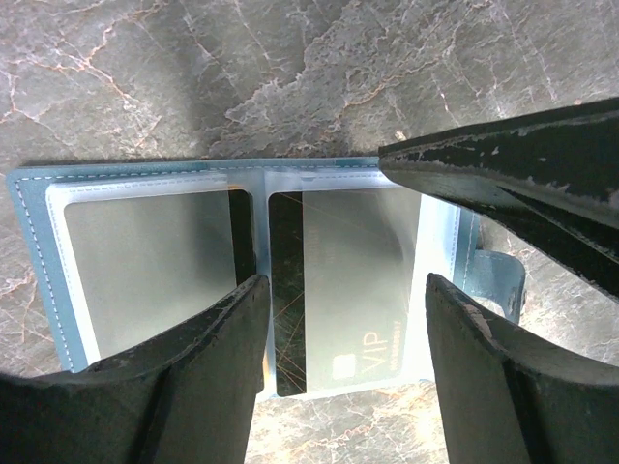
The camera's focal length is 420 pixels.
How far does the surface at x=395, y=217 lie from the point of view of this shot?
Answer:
15.5 cm.
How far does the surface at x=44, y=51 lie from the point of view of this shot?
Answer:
12.7 cm.
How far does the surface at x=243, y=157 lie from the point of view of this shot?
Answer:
14.5 cm.
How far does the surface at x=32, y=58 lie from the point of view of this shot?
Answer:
12.7 cm.
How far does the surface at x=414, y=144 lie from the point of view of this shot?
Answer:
8.5 cm.
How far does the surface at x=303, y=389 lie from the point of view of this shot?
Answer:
17.9 cm.
